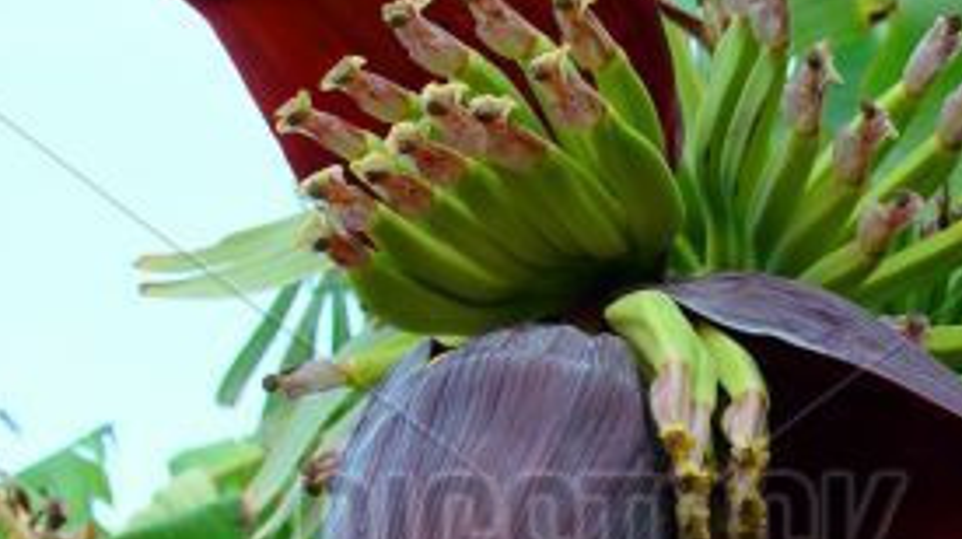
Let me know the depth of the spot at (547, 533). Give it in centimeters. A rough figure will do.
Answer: 86 cm
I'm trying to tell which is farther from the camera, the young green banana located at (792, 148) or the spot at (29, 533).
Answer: the spot at (29, 533)
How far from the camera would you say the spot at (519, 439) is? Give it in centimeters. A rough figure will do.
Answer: 88 cm
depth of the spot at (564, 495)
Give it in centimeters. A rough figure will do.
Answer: 87 cm
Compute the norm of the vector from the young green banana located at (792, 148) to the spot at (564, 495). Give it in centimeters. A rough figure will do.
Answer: 19 cm
